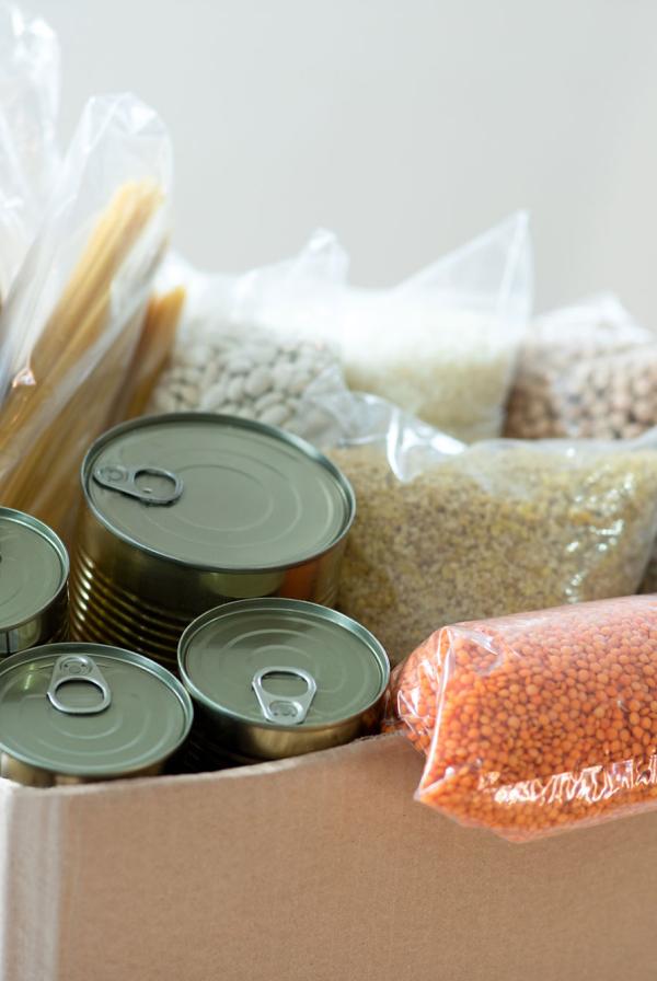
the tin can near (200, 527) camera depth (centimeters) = 67.8
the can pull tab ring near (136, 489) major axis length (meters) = 0.034
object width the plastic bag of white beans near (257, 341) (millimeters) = 107
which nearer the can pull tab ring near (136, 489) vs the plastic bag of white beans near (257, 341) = can pull tab ring
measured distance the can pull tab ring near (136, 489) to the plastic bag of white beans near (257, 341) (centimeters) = 14.0
